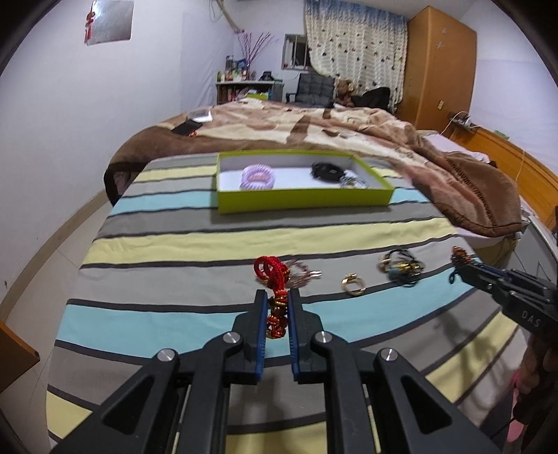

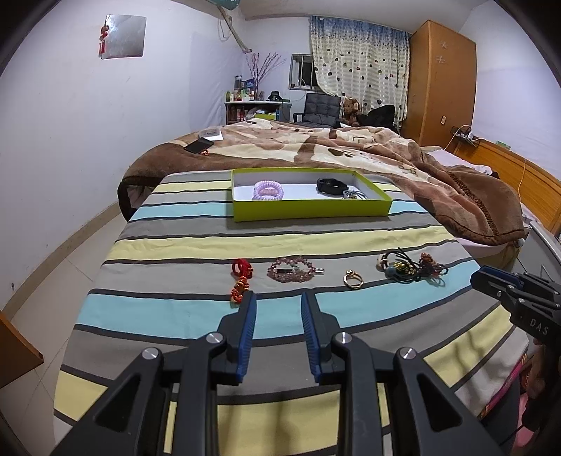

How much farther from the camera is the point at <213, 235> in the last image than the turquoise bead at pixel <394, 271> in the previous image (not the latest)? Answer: 7.3 cm
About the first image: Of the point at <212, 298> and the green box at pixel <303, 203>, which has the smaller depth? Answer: the point at <212, 298>
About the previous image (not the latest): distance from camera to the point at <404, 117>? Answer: 174.5 cm
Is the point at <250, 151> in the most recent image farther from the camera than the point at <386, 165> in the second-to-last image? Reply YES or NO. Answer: YES
